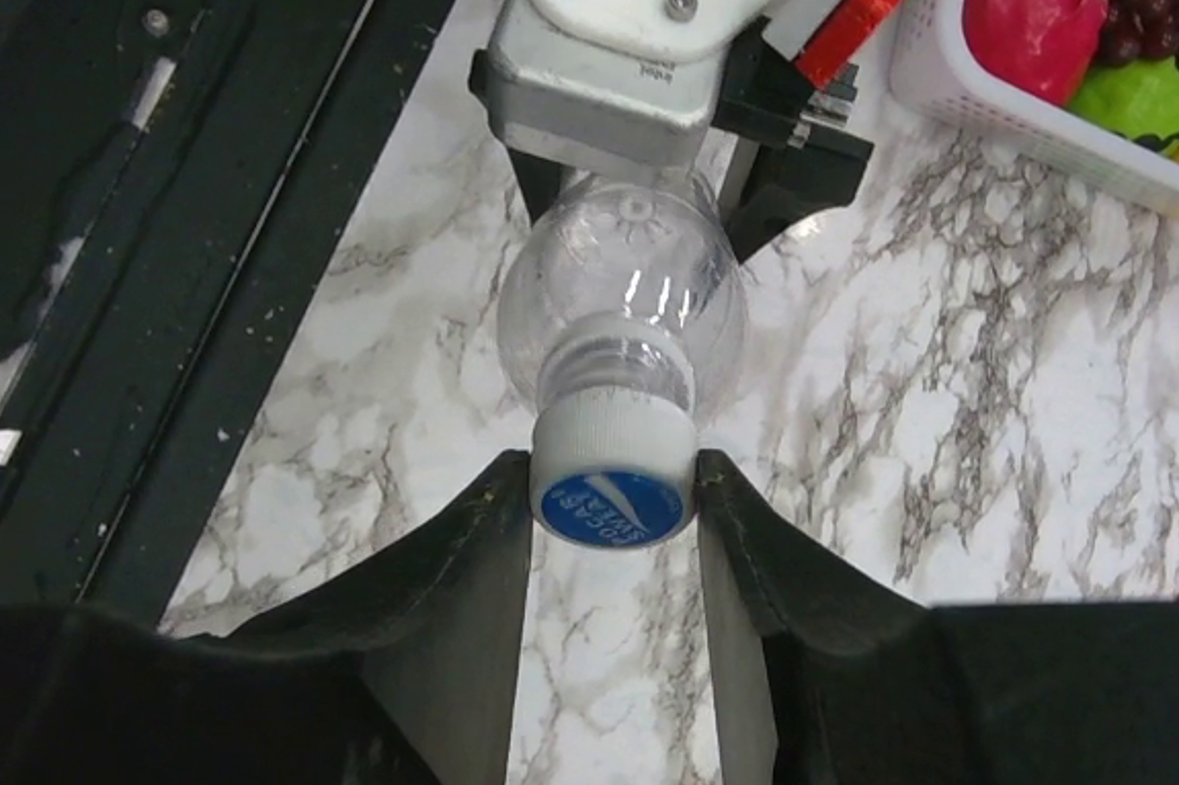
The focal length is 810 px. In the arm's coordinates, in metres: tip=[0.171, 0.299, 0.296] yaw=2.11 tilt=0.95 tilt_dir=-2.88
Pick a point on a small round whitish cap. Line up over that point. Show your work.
Small round whitish cap: pixel (612, 445)
Spot straight below the gripper: (614, 469)
Gap right in the image ≈ -0.004 m
Gap up in the image ≈ 0.005 m
Image right, in the arm's axes = (cos(yaw), sin(yaw)) = (cos(2.11), sin(2.11)) = (-0.513, 0.858)
Image up, in the arm's axes = (-sin(yaw), cos(yaw)) = (-0.858, -0.513)
Move = gap right × image right + gap up × image up = -0.004 × (-0.513, 0.858) + 0.005 × (-0.858, -0.513) = (-0.002, -0.006) m
New position = tip + move = (0.171, 0.299) + (-0.002, -0.006) = (0.169, 0.293) m
Length of the move = √((-0.002)² + (-0.006)²) = 0.006 m
Already lined up (within 0.02 m)? 0.006 < 0.02, so yes
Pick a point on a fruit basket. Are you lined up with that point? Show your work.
Fruit basket: pixel (940, 80)
Spot straight below the gripper: (614, 469)
Gap right in the image ≈ 0.258 m
Gap up in the image ≈ 0.180 m
Image right, in the arm's axes = (cos(yaw), sin(yaw)) = (cos(2.11), sin(2.11)) = (-0.513, 0.858)
Image up, in the arm's axes = (-sin(yaw), cos(yaw)) = (-0.858, -0.513)
Move = gap right × image right + gap up × image up = 0.258 × (-0.513, 0.858) + 0.180 × (-0.858, -0.513) = (-0.287, 0.129) m
New position = tip + move = (0.171, 0.299) + (-0.287, 0.129) = (-0.116, 0.428) m
Length of the move = √((-0.287)² + 0.129²) = 0.315 m
Lined up (within 0.02 m)? 0.315 ≥ 0.02, so no
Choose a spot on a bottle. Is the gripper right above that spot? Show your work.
Bottle: pixel (622, 318)
Spot straight below the gripper: (614, 469)
Gap right in the image ≈ 0.004 m
Gap up in the image ≈ 0.028 m
Image right, in the arm's axes = (cos(yaw), sin(yaw)) = (cos(2.11), sin(2.11)) = (-0.513, 0.858)
Image up, in the arm's axes = (-sin(yaw), cos(yaw)) = (-0.858, -0.513)
Move = gap right × image right + gap up × image up = 0.004 × (-0.513, 0.858) + 0.028 × (-0.858, -0.513) = (-0.026, -0.011) m
New position = tip + move = (0.171, 0.299) + (-0.026, -0.011) = (0.145, 0.288) m
Length of the move = √((-0.026)² + (-0.011)²) = 0.028 m
Lined up (within 0.02 m)? 0.028 ≥ 0.02, so no
